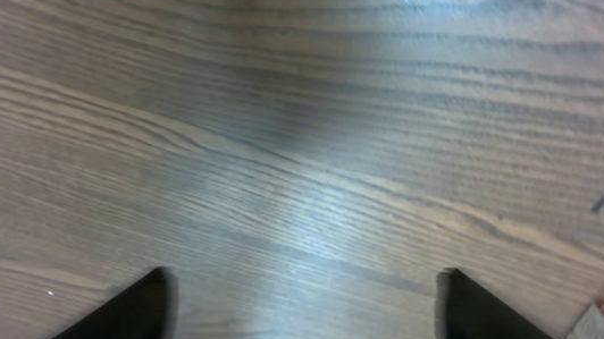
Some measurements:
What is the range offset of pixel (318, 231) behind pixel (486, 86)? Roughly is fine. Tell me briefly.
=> The gap is 0.06 metres.
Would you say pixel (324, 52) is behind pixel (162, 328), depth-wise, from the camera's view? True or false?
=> True
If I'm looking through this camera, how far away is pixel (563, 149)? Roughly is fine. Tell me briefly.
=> About 0.21 metres from the camera.
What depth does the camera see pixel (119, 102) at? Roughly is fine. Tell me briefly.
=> Approximately 0.22 metres.
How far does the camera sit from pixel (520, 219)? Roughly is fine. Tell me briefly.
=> I'd say 0.24 metres.
